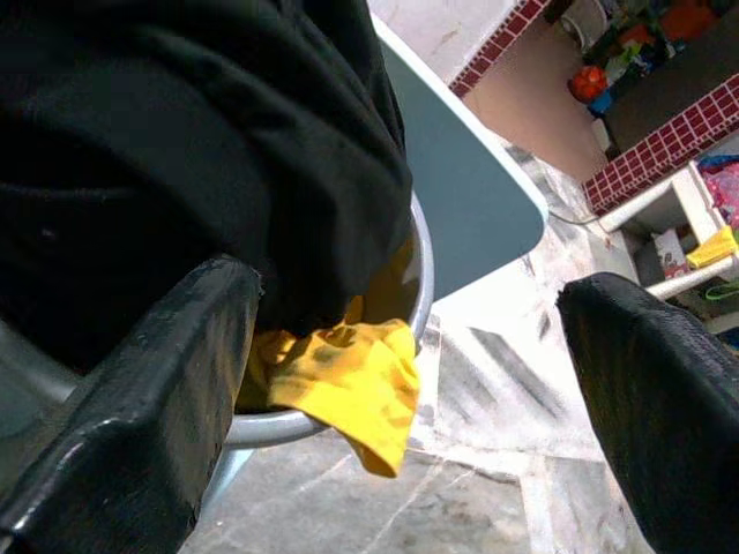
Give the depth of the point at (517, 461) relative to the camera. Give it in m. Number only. 1.141
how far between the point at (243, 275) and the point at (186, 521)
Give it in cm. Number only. 4.3
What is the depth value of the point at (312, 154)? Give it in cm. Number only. 20.8
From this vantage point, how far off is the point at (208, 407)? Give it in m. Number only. 0.076
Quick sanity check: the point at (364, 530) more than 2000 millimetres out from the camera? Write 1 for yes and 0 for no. 0
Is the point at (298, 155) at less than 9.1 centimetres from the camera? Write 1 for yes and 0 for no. 0
